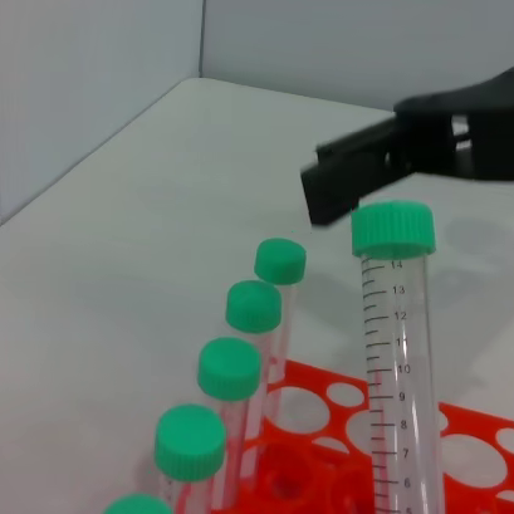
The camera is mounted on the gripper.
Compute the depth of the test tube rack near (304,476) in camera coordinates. around 30.4 centimetres
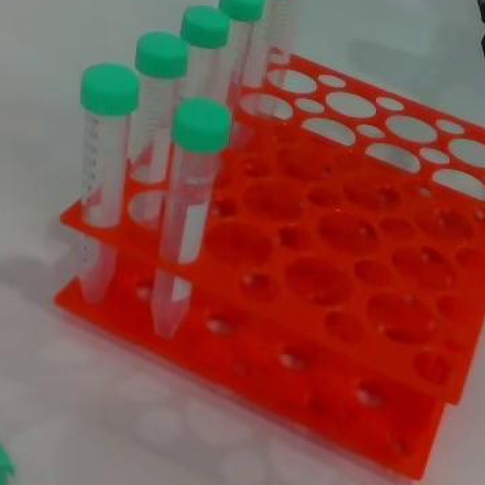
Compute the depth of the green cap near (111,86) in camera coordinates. around 29.8 centimetres
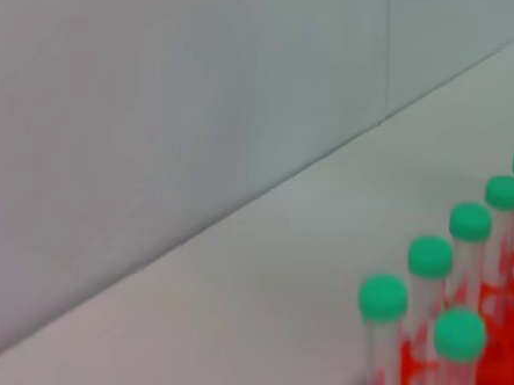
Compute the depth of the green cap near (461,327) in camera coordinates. around 28.7 centimetres
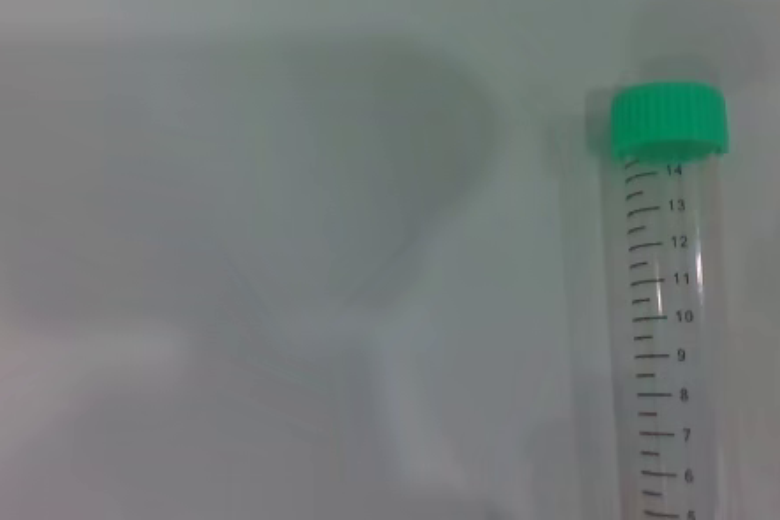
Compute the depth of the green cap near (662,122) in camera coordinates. around 18.6 centimetres
